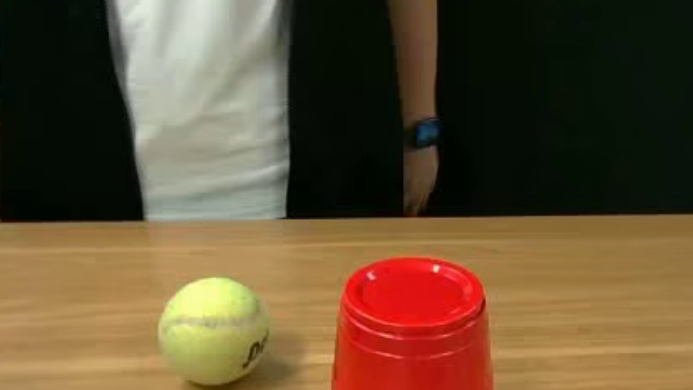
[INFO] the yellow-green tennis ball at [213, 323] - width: 63 millimetres
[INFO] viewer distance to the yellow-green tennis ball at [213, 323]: 369 millimetres
